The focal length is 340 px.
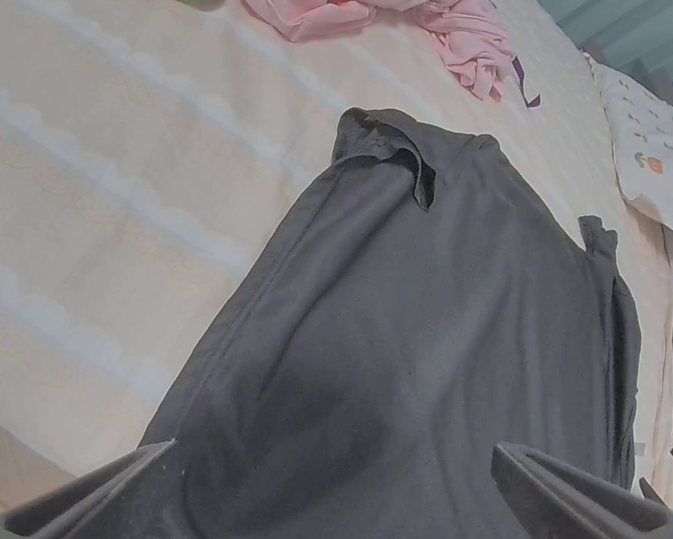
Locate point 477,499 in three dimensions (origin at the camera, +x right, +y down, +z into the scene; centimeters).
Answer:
(11.1, 17.8, 22.0)

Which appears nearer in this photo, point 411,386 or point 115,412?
point 115,412

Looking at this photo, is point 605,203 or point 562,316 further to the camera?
point 605,203

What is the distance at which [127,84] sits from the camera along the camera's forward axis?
0.17m

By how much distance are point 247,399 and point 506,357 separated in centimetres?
22.1

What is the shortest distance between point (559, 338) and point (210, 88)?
1.298ft

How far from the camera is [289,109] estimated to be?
0.748 ft

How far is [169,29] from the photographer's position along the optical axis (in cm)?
19.6

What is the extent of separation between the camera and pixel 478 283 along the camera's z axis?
27.2cm

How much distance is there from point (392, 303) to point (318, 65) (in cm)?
19.6

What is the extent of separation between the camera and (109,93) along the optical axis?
16.8 centimetres

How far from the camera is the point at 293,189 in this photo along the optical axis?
21.5 centimetres

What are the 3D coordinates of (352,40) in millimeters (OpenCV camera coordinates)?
(15, -213, 283)

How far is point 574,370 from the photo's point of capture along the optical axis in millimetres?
330

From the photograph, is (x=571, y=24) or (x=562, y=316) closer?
(x=562, y=316)

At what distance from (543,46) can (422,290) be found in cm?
79.0

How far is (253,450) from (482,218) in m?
0.26

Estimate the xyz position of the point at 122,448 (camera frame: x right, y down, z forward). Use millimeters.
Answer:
(-103, 85, 134)

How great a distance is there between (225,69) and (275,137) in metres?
0.06

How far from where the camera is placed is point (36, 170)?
0.456 feet

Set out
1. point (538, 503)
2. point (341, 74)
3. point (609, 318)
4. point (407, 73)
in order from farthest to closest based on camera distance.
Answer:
point (609, 318), point (407, 73), point (341, 74), point (538, 503)

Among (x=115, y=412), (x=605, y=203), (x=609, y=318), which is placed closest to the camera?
(x=115, y=412)

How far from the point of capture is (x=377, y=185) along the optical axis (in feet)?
0.79
